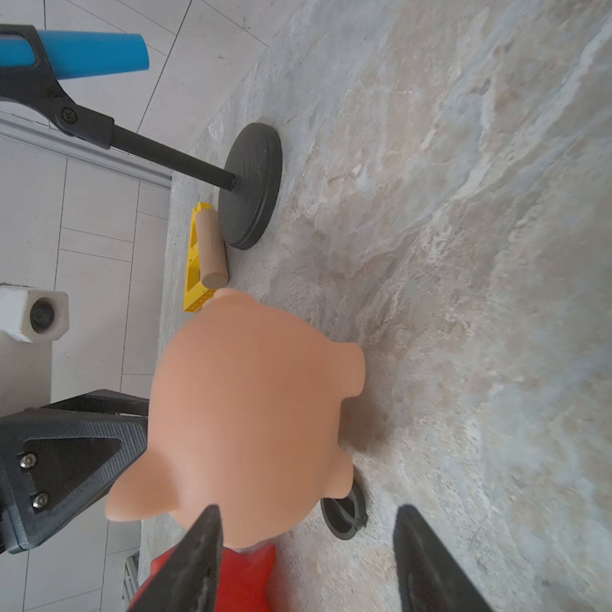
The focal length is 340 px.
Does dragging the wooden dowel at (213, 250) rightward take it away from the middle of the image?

no

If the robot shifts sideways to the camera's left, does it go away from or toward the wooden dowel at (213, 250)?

toward

